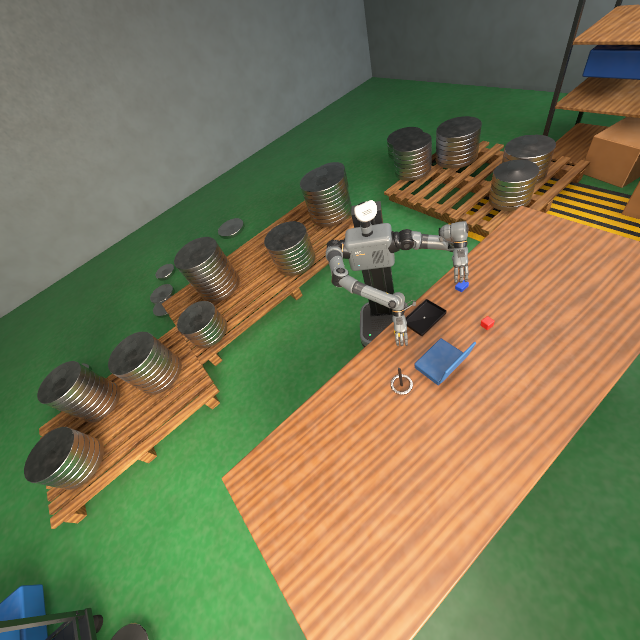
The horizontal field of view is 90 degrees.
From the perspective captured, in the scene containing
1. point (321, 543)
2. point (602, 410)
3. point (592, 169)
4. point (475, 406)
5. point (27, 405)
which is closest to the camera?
point (321, 543)

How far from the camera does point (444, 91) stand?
5476 mm

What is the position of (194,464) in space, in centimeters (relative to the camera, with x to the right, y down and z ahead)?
(-105.1, 121.0, 267.3)

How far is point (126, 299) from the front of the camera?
4333 millimetres

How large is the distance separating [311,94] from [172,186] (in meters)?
3.196

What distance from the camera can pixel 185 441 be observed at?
9.259ft

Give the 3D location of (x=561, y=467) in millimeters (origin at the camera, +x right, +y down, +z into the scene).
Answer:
(1523, 930, 2013)

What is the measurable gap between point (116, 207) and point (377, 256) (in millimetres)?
4991

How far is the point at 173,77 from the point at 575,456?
6.432 meters

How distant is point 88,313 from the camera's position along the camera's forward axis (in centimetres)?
437.4

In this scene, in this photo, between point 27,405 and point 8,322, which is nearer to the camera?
point 27,405

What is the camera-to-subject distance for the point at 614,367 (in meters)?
1.484

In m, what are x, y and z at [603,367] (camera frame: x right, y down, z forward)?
(1.329, 0.223, 1.497)

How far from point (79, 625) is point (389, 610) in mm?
2202

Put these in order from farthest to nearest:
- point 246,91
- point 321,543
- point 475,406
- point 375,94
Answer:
point 375,94 > point 246,91 > point 475,406 > point 321,543

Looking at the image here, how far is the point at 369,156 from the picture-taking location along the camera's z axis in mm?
4862

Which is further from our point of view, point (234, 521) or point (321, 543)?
point (234, 521)

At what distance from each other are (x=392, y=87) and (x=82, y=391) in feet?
23.054

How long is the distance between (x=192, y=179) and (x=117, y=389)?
4032 mm

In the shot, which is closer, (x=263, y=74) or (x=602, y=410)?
(x=602, y=410)

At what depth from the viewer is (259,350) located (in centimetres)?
320.7

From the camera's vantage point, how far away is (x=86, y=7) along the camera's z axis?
386.3cm

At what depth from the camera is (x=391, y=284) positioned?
2.448 m
